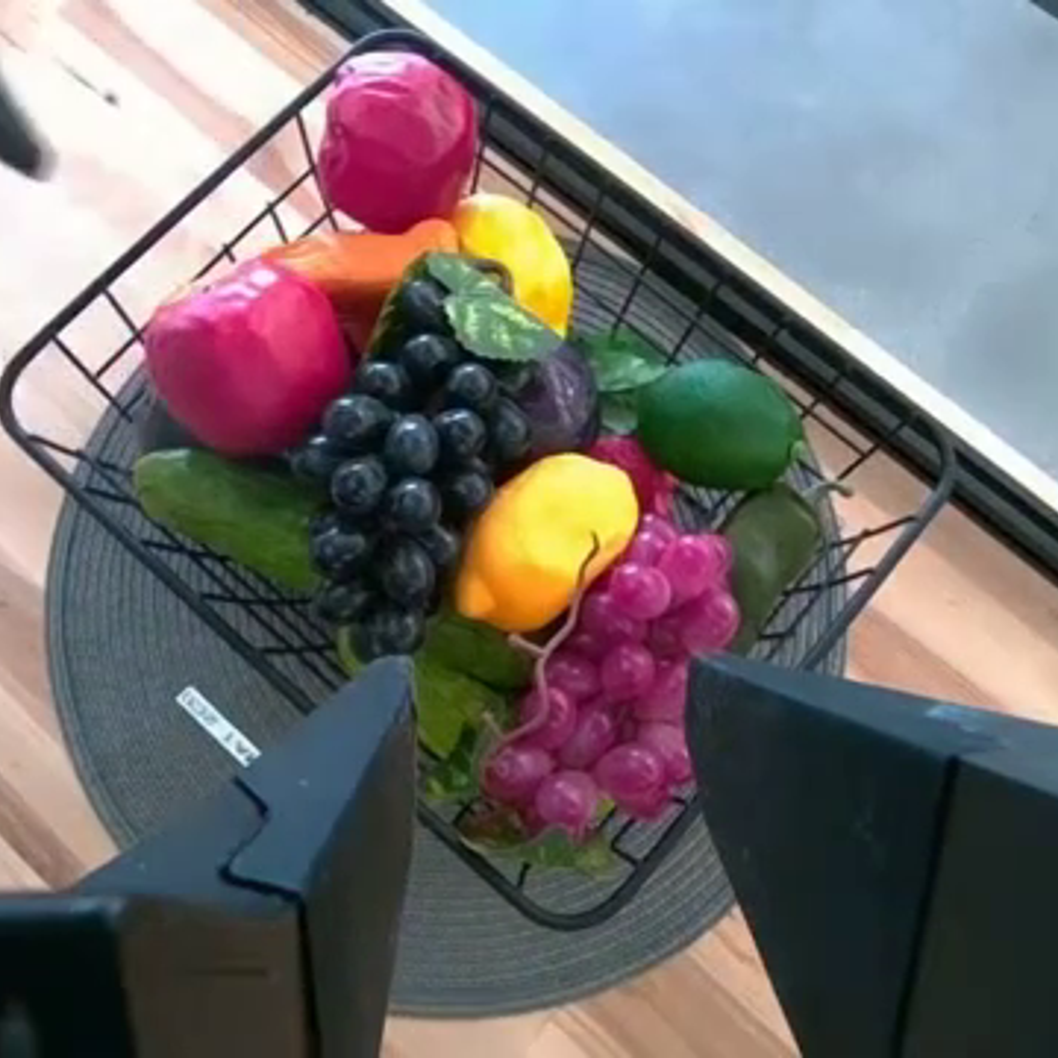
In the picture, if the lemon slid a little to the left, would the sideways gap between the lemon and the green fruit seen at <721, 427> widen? Yes
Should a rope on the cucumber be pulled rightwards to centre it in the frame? Yes
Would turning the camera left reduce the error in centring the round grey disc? Yes
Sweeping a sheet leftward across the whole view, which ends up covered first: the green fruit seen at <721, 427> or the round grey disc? The green fruit
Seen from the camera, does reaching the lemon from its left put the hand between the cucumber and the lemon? Yes
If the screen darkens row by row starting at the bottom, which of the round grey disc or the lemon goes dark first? The round grey disc
